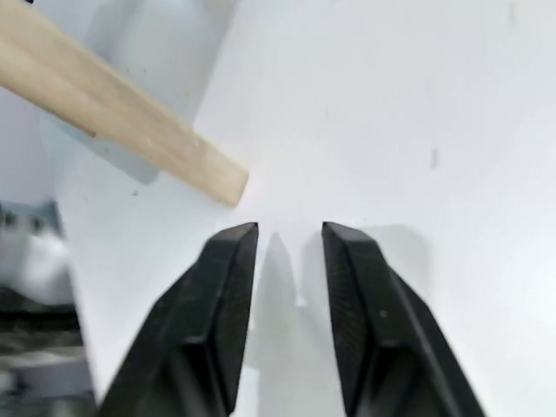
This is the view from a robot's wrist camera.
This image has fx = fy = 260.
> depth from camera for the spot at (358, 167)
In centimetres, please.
Around 10.7 centimetres.
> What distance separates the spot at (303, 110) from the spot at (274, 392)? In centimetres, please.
Around 12.0 centimetres, point to point.
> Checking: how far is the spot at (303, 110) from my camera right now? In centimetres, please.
I'd say 12.5 centimetres.
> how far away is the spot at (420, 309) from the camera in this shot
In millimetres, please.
It's 63 millimetres away.
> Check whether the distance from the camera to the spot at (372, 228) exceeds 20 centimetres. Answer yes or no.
No.
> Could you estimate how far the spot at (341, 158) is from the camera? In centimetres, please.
The camera is 11.1 centimetres from the spot at (341, 158).
